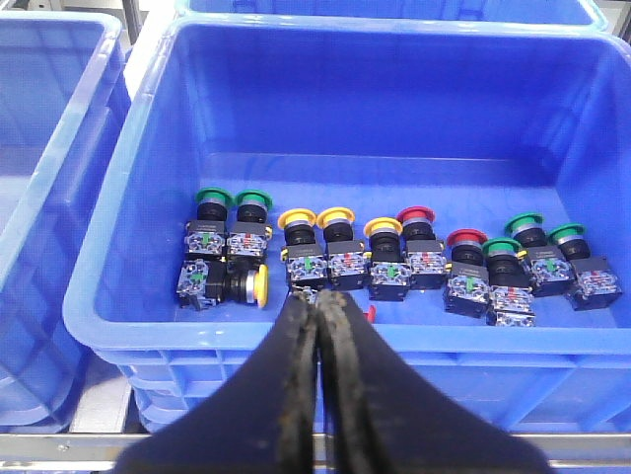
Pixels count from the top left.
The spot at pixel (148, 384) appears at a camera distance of 0.302 m.
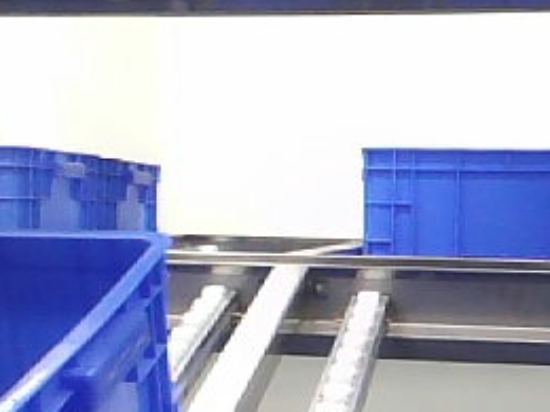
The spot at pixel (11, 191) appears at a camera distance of 1.622 m.
